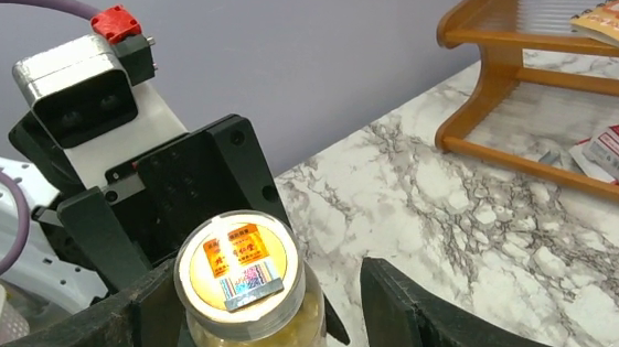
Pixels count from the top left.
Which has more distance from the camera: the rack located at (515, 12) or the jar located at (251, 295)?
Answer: rack
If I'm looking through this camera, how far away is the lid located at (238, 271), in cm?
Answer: 12.9
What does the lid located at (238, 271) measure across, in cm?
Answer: 3.9
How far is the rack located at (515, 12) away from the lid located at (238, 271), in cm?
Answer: 52.2
